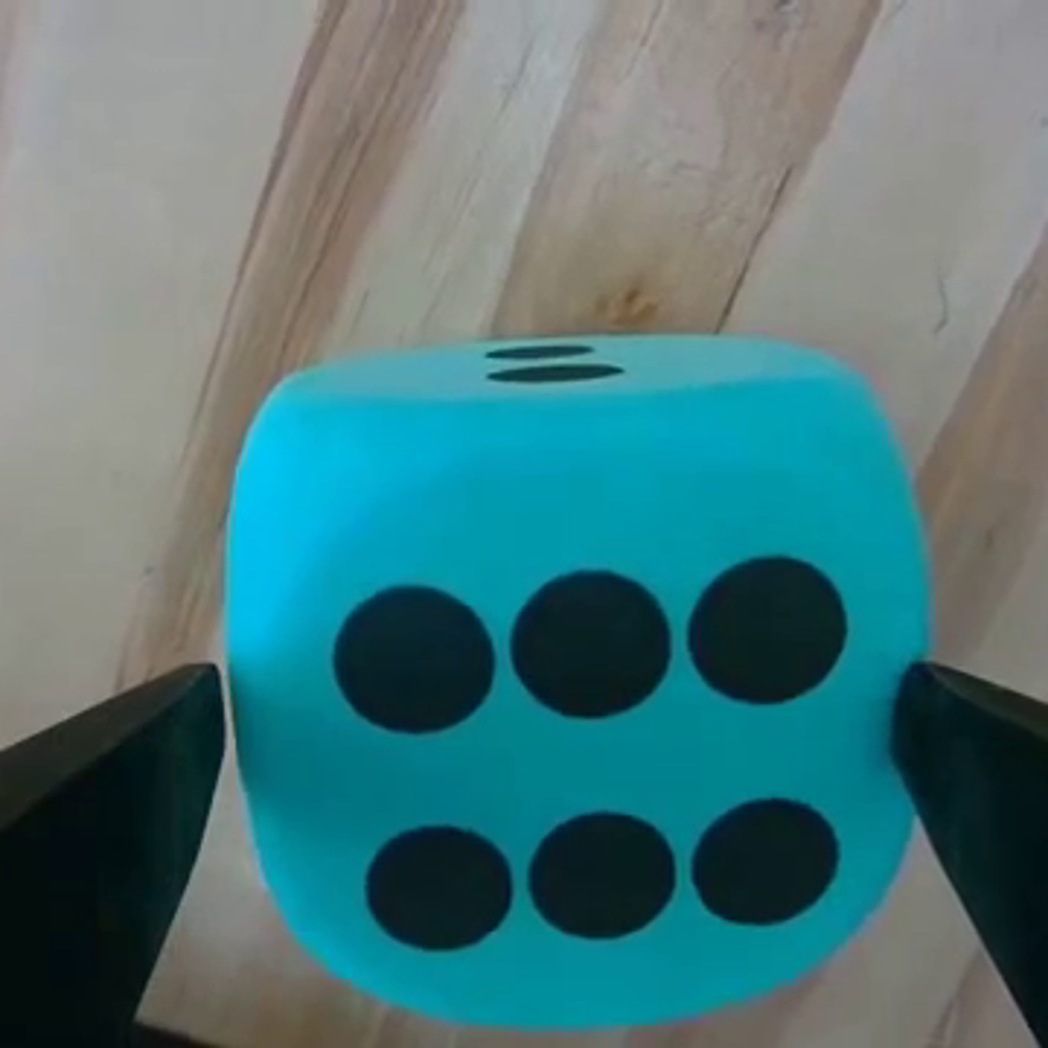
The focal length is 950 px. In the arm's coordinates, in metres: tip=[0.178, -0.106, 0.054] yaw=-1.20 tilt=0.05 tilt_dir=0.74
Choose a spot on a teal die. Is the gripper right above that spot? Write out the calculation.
Teal die: at (580, 572)
Where the gripper would land: (564, 695)
Offset right in the image: about 0.001 m
Offset up in the image: about 0.018 m
Image right, in the arm's axes = (cos(yaw), sin(yaw)) = (cos(-1.20), sin(-1.20)) = (0.362, -0.932)
Image up, in the arm's axes = (-sin(yaw), cos(yaw)) = (0.932, 0.362)
Move = offset right * image right + offset up * image up = 0.001 * (0.362, -0.932) + 0.018 * (0.932, 0.362) = (0.017, 0.006) m
New position = tip + move = (0.178, -0.106) + (0.017, 0.006) = (0.195, -0.100) m
Length of the move = sqrt(0.017^2 + 0.006^2) = 0.018 m
Lined up (within 0.02 m)? 0.018 < 0.02, so yes
